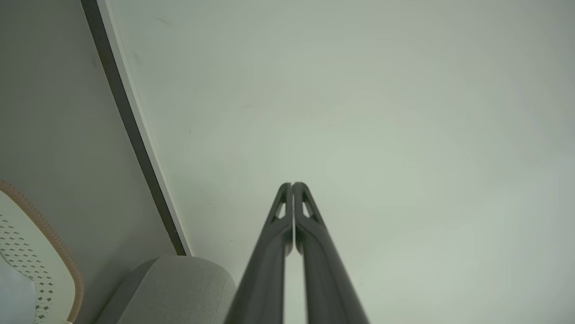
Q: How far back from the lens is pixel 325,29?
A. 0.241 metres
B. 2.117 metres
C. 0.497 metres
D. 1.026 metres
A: C
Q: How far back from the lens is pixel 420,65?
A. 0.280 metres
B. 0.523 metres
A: B
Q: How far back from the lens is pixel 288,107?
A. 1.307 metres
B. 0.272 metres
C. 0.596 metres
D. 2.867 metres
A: C
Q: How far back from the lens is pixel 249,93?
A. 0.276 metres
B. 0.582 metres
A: B
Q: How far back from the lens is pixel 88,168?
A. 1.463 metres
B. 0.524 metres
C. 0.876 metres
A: B
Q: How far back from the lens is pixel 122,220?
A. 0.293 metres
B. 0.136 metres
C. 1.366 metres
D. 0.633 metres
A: D
